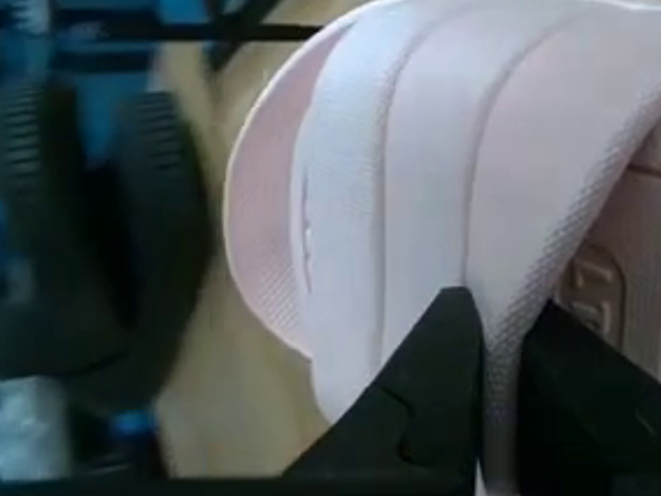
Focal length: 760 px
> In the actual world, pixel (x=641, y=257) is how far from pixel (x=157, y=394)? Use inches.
13.4 inches
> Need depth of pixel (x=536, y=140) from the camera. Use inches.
3.8 inches
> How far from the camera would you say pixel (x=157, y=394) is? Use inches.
16.1 inches
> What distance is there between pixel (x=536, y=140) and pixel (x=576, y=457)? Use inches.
1.7 inches
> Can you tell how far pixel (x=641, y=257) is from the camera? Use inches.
4.1 inches
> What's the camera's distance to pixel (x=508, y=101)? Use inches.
4.1 inches
